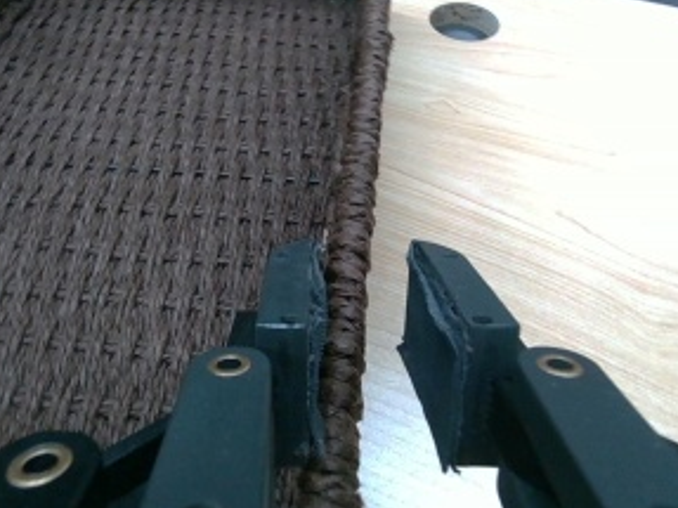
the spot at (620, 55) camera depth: 13.8 in.
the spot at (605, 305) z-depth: 9.5 in.
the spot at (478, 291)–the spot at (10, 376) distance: 7.2 in.
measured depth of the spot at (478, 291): 3.4 in.
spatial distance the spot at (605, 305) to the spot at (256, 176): 6.9 in.
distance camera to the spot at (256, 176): 9.9 in.
